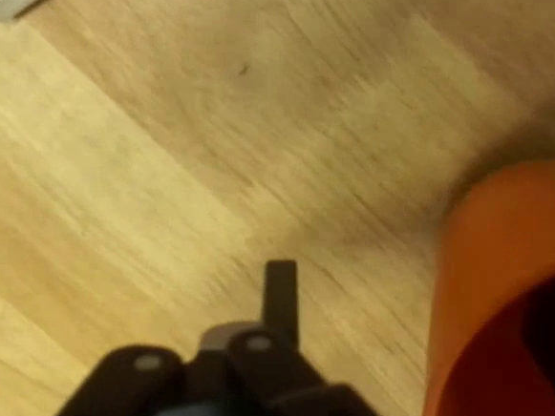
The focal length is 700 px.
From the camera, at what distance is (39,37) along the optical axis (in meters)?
0.204

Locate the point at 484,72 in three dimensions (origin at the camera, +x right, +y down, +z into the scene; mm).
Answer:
(58, -38, 194)

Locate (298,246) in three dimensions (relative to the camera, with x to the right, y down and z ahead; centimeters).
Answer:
(0.7, 1.2, 21.8)

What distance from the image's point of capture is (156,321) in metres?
0.231

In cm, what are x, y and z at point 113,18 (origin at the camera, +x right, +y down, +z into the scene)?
(-4.6, -5.3, 20.0)

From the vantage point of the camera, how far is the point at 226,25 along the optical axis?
0.198 meters

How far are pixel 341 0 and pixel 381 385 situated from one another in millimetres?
124

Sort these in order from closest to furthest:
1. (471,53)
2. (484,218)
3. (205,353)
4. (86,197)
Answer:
(205,353) < (484,218) < (471,53) < (86,197)

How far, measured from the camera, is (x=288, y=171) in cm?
21.0

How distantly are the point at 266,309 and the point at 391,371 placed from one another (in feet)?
0.348

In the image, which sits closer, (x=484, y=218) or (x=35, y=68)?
(x=484, y=218)

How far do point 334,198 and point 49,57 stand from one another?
0.305 feet

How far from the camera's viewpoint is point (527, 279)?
0.414ft

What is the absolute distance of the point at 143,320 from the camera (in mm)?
231

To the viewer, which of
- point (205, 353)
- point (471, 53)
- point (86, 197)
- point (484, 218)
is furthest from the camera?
point (86, 197)

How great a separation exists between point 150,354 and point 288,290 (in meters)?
0.040

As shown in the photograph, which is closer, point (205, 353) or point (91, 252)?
point (205, 353)

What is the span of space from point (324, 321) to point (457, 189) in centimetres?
6.0

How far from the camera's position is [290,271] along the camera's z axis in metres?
0.155

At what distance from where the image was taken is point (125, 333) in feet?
0.766

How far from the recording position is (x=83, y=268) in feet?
0.744

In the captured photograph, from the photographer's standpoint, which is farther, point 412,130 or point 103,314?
point 103,314

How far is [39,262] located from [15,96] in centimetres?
5.4
